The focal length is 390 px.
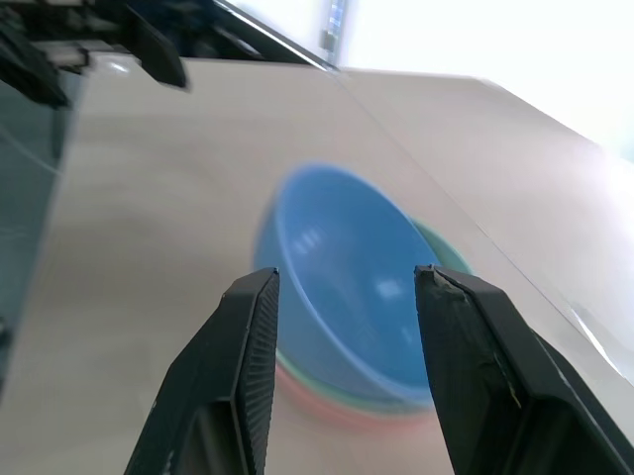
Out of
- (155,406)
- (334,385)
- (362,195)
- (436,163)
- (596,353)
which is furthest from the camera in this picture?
(436,163)

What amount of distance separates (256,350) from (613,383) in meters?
0.350

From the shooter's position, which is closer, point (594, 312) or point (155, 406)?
point (155, 406)

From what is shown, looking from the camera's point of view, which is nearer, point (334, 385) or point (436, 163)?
point (334, 385)

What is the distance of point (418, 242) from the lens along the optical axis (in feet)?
0.788

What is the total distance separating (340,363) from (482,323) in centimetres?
10.2

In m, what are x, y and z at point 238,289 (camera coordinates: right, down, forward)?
(-0.015, 0.011, 0.080)

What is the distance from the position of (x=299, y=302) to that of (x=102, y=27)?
21.0cm

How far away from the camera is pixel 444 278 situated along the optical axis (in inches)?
3.42

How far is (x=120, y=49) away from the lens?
250 millimetres

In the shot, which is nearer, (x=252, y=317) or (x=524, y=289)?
(x=252, y=317)

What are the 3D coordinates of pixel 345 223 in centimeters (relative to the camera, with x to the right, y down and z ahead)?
(2.1, -0.9, 24.5)

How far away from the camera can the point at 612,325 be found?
35.0 centimetres

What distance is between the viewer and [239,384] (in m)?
0.060

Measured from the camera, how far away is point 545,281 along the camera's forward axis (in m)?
0.378

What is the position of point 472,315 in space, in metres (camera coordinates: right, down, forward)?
(0.029, 0.014, 0.070)

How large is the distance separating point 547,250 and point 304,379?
1.165ft

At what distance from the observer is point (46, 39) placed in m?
0.225

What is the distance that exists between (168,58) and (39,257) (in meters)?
0.167

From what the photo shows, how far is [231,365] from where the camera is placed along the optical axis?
0.062 m

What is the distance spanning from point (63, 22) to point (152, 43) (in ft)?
0.157

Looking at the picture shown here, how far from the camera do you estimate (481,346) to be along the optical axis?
65 mm

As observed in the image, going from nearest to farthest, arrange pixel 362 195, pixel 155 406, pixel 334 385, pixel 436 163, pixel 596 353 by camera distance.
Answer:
pixel 155 406, pixel 334 385, pixel 362 195, pixel 596 353, pixel 436 163
